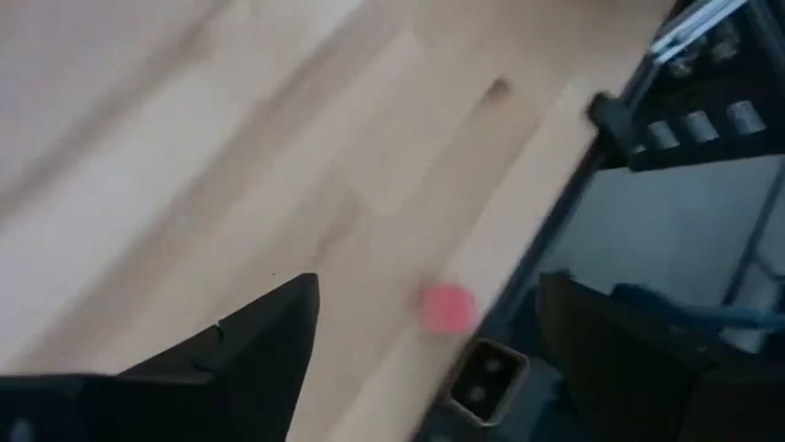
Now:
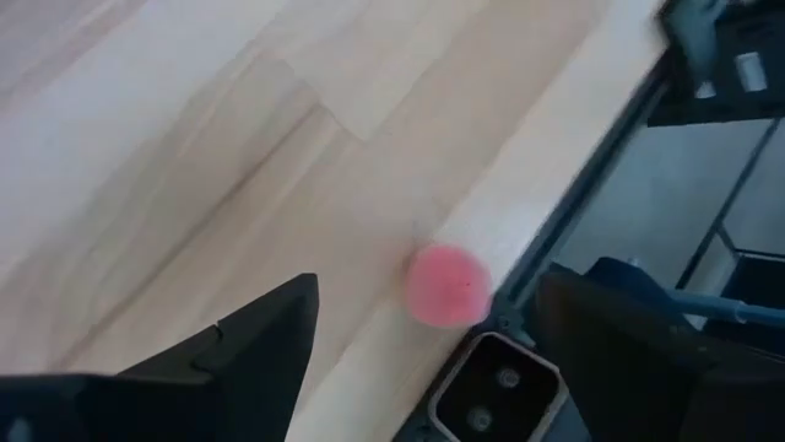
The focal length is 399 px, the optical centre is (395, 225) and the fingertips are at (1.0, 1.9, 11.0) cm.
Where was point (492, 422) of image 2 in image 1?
[485, 395]
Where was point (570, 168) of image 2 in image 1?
[537, 213]
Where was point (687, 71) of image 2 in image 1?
[616, 145]
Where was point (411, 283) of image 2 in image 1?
[425, 307]
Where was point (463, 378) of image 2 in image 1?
[466, 370]
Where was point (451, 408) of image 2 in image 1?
[460, 390]
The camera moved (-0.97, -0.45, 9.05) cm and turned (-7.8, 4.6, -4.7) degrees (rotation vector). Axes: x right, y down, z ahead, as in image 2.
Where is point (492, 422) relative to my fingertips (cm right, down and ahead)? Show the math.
Match in image 1: (485, 395)
Lens distortion: small
Corrected for the turn = (485, 395) rotated by (7.8, -4.6, 4.7) degrees = (437, 337)
Disparity in y = 337 - 422 = -85 px
Pixels from centre = 337 - 225 = 112 px
Depth = (focal length · move down - pixels from centre · move ahead) / disparity = (399 · (-0.45) - 112 · 9.05) / (-85) = (-179.55 - 1013.6) / (-85) = -1193.15 / (-85) = 14.0 cm
Right of the camera = (x - centre x) · depth / focal length = (492 - 395) · 14.0 / 399 = 3.4 cm
Down from the camera = (y - centre y) · depth / focal length = (422 - 225) · 14.0 / 399 = 6.9 cm
Offset = (right, down, depth) - fingertips = (3.4, 6.9, 14.0) - (1.0, 1.9, 11.0) = (2.4, 5.0, 3.0) cm
If I closed now, would that point be between the fingertips? no
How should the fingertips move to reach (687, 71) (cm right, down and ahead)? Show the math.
Match in image 1: (616, 145)
Lens distortion: small
Corrected for the turn = (616, 145) rotated by (7.8, -4.6, 4.7) degrees = (590, 108)
Disparity in x = 590 - 687 = -97 px
Pixels from centre = 590 - 395 = 195 px
Depth = (focal length · move right - pixels from centre · move ahead) / disparity = (399 · (-0.97) - 195 · 9.05) / (-97) = (-387.03 - 1764.75) / (-97) = -2151.78 / (-97) = 22.2 cm
Right of the camera ≈ 16.5 cm
Down from the camera ≈ -8.7 cm
Offset = (right, down, depth) - fingertips = (16.5, -8.7, 22.2) - (1.0, 1.9, 11.0) = (15.5, -10.6, 11.2) cm
If I closed now, would that point be between the fingertips? no
